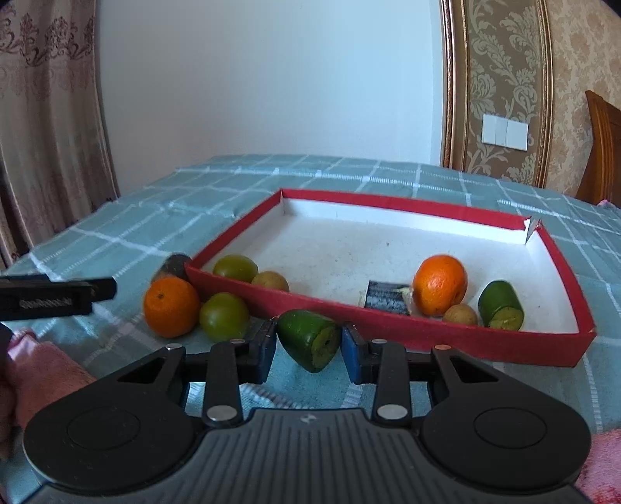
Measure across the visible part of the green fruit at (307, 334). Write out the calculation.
Physical size: about 2.4 cm
Edges: (291, 356), (322, 315)
Size in the image = sqrt((322 - 291)^2 + (356 - 315)^2) = 51 px
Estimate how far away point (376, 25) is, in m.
0.617
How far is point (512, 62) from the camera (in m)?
0.525
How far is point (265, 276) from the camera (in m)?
0.198
